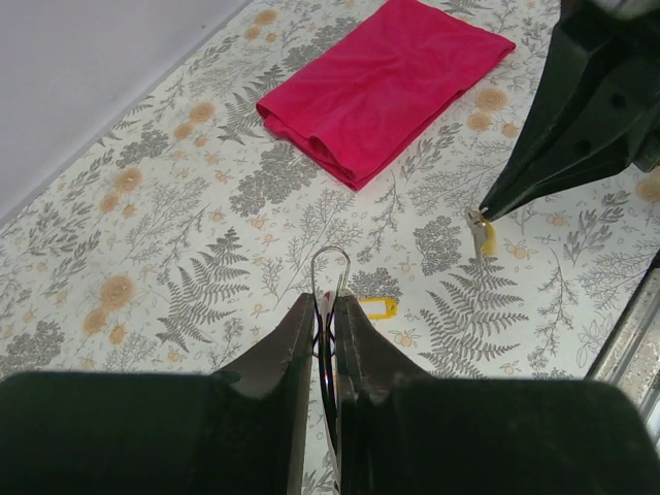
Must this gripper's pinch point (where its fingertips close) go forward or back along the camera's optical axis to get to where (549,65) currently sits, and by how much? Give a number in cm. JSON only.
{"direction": "forward", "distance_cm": 2.5}

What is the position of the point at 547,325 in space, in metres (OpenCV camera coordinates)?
(0.211, 0.071, 0.391)

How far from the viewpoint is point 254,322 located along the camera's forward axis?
44.3cm

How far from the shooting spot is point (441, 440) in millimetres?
30

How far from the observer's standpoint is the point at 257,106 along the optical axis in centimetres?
55.6

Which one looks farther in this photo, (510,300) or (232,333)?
(232,333)

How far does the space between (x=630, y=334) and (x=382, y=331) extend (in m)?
0.23

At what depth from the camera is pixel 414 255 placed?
1.461 feet

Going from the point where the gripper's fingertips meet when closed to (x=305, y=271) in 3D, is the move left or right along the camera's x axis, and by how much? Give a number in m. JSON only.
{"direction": "left", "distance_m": 0.027}

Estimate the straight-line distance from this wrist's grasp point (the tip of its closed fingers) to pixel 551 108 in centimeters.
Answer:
14.2

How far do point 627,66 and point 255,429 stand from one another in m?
0.18

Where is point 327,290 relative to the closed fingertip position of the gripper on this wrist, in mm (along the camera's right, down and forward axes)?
(-2, 22, 296)

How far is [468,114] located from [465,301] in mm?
251

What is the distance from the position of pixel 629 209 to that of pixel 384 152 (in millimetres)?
274

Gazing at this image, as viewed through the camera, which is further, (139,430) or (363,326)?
(363,326)

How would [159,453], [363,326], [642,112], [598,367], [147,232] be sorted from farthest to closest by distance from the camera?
1. [147,232]
2. [598,367]
3. [642,112]
4. [363,326]
5. [159,453]

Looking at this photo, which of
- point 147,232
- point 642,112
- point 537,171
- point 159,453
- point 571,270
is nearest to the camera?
point 159,453

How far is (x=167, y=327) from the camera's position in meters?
0.46

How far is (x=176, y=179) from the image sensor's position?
1.803 feet

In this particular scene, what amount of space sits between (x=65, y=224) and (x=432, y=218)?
0.49 metres

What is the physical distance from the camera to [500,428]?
31 millimetres

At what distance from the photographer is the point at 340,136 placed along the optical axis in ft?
1.61

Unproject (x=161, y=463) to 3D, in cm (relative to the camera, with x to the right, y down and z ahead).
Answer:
(-1.2, 1.5, 2.9)

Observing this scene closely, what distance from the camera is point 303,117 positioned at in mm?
531

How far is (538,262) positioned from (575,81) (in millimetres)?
289

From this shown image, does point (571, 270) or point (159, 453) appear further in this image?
point (571, 270)

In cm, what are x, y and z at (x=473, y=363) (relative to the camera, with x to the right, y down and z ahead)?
(13.7, 10.7, 38.8)
